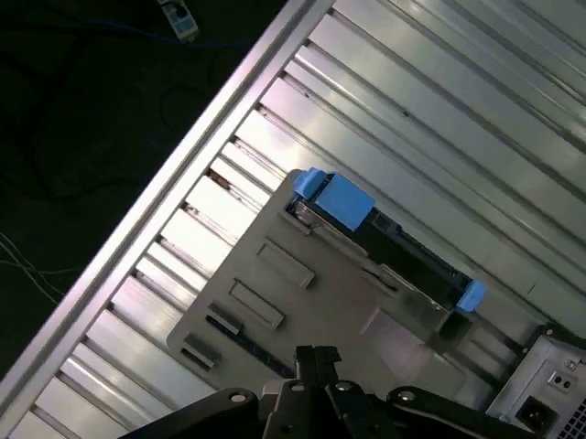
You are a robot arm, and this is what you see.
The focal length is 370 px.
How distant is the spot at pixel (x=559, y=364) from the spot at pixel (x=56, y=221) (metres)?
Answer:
1.312
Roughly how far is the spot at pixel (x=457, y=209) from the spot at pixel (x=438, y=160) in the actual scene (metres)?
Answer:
0.052
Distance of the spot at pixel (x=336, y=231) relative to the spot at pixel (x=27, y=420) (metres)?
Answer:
0.356
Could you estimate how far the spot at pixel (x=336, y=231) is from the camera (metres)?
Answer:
0.201
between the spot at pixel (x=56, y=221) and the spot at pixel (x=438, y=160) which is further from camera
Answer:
spot at pixel (x=56, y=221)
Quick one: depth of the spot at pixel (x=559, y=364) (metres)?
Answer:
0.319
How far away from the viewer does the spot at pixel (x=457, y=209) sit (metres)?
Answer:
0.351
